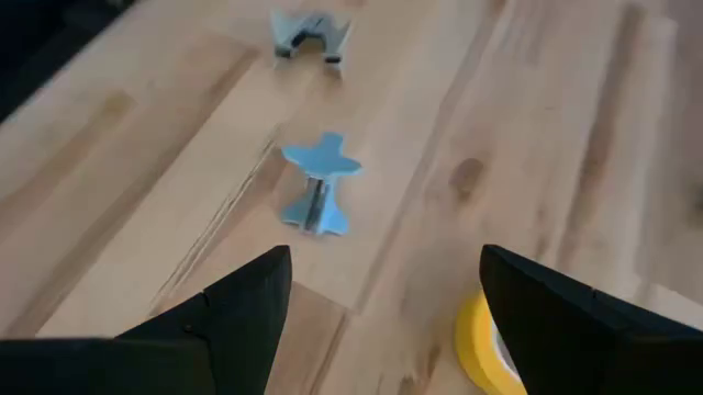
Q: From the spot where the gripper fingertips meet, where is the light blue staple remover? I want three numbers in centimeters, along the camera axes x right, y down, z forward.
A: (-3.5, -1.0, 8.5)
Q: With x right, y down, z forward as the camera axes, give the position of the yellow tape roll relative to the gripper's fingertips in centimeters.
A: (4.7, 5.8, 4.8)
